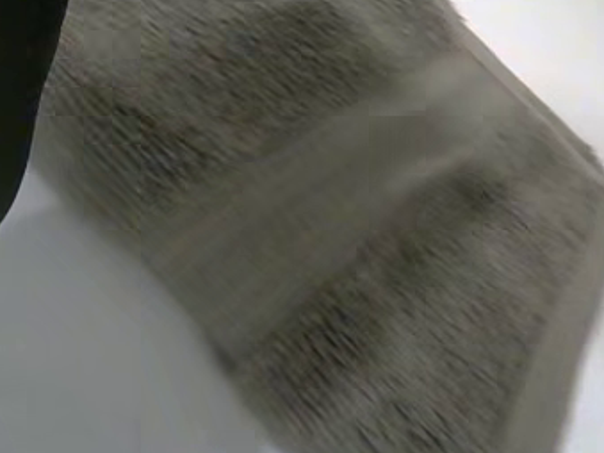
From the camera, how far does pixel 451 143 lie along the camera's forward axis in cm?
24.4

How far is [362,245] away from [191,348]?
62mm

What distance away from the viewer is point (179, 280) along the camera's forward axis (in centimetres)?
15.9

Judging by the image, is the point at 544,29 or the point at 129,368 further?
the point at 544,29

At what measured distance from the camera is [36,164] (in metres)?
0.155

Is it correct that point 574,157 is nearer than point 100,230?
No

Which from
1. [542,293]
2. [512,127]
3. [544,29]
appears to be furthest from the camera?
[544,29]

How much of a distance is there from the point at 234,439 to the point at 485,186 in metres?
0.138

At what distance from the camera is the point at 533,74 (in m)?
0.324

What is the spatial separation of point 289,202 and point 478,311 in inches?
2.66

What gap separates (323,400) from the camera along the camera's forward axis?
16.4 cm

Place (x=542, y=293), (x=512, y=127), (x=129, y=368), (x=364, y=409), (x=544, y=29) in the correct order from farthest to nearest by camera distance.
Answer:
1. (x=544, y=29)
2. (x=512, y=127)
3. (x=542, y=293)
4. (x=364, y=409)
5. (x=129, y=368)

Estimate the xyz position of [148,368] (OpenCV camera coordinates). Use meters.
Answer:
(-0.030, 0.028, 0.145)

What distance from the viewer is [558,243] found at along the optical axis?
255mm

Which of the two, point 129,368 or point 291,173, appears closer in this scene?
point 129,368

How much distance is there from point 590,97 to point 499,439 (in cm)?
22.6

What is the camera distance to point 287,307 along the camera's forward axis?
172mm

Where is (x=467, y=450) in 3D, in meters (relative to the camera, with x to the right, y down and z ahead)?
(0.043, 0.057, 0.180)

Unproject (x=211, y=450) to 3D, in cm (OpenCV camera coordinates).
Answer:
(-1.8, 4.4, 14.3)

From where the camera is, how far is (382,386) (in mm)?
175

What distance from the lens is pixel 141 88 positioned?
7.09 inches

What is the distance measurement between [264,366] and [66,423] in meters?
0.044

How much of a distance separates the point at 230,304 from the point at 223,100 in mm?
60
